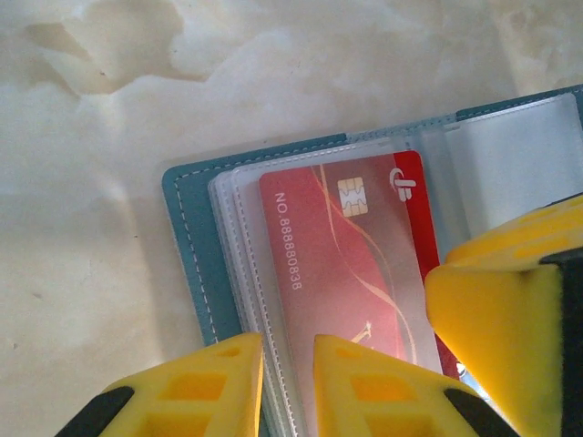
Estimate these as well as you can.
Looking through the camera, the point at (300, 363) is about 0.101 meters away.
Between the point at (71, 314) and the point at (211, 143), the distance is 0.060 meters.
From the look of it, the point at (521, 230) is 0.096 meters from the camera.
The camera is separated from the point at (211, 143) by 0.106 meters.
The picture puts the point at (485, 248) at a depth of 0.102 meters.
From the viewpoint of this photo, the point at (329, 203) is 0.104 meters away.
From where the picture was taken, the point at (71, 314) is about 0.094 meters away.
